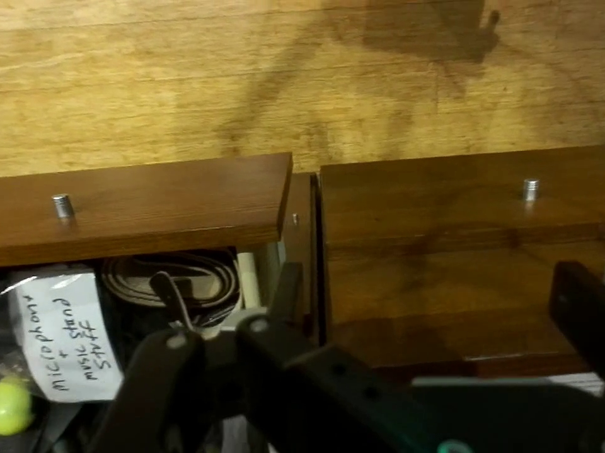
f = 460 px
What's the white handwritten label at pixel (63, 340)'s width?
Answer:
7.5 centimetres
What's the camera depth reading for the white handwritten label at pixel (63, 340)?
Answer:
38.4 centimetres
